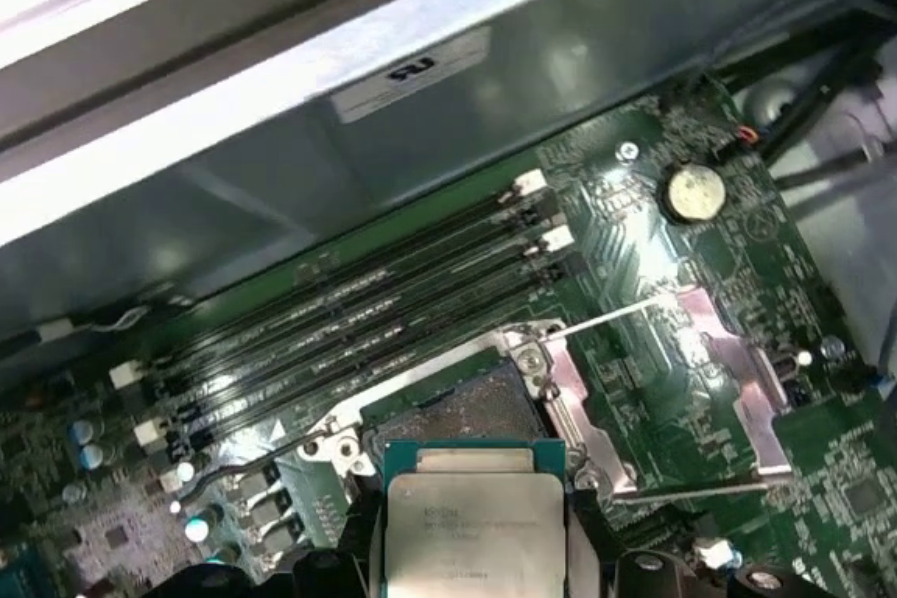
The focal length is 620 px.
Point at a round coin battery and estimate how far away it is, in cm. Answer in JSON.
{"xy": [693, 187], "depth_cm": 21.6}
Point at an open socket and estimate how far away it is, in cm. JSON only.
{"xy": [464, 411], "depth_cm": 21.4}
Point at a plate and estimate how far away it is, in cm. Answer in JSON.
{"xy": [721, 358], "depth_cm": 17.4}
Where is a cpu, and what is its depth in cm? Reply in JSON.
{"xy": [475, 528], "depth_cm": 14.8}
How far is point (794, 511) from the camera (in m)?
0.22
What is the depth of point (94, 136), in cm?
7.0
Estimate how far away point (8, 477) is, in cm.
21.6
